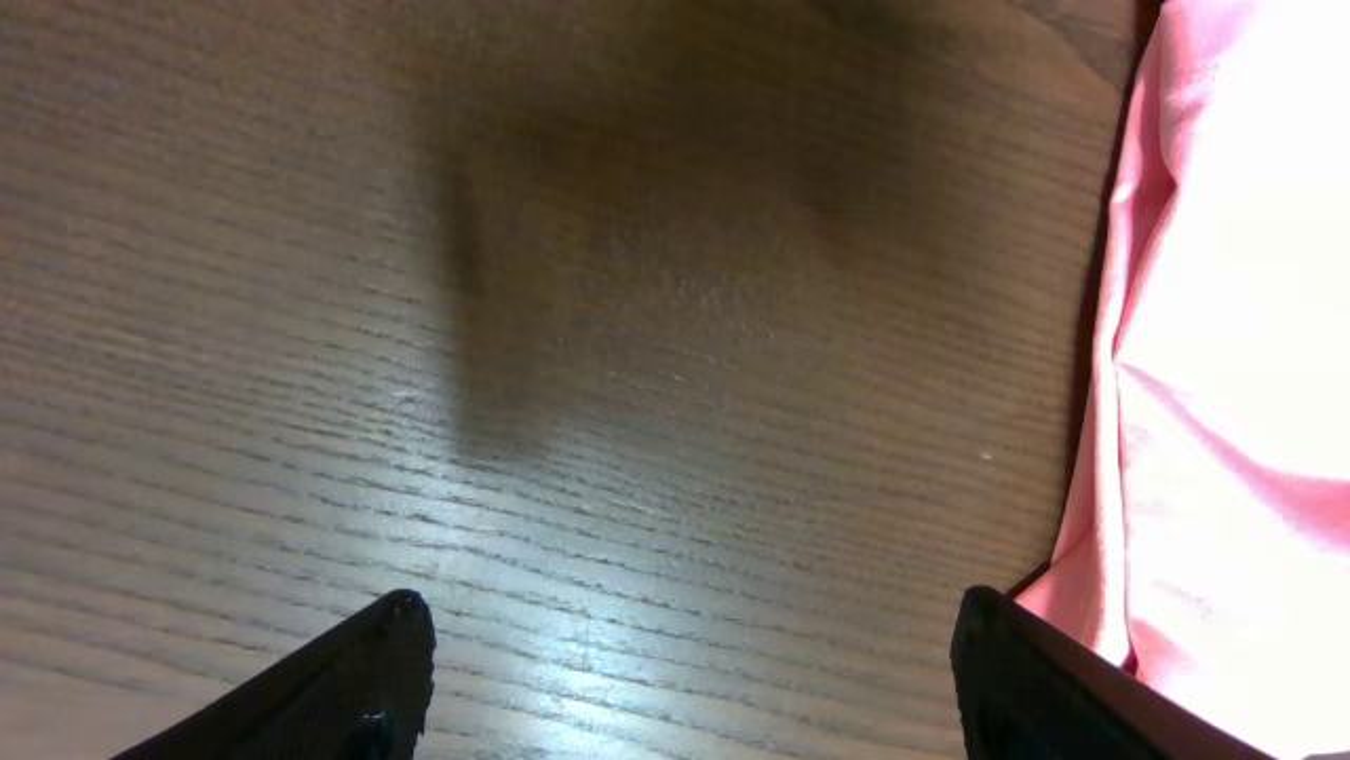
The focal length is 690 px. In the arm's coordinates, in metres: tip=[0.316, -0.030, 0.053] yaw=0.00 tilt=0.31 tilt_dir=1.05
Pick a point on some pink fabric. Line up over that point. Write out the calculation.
Pink fabric: pixel (1197, 579)
Where the gripper would land: (633, 474)
Offset right in the picture ≈ 0.151 m
Offset up in the picture ≈ -0.035 m
Picture right, in the arm's axes = (cos(yaw), sin(yaw)) = (cos(0.00), sin(0.00)) = (1.000, 0.000)
Picture up, in the arm's axes = (-sin(yaw), cos(yaw)) = (0.000, 1.000)
Move = offset right × picture right + offset up × picture up = 0.151 × (1.000, 0.000) + (-0.035) × (0.000, 1.000) = (0.151, -0.035) m
Goal = tip + move = (0.316, -0.030) + (0.151, -0.035) = (0.467, -0.065) m
Distance to move = √(0.151² + (-0.035)²) = 0.155 m
Already lined up (within 0.02 m)? 0.155 ≥ 0.02, so no
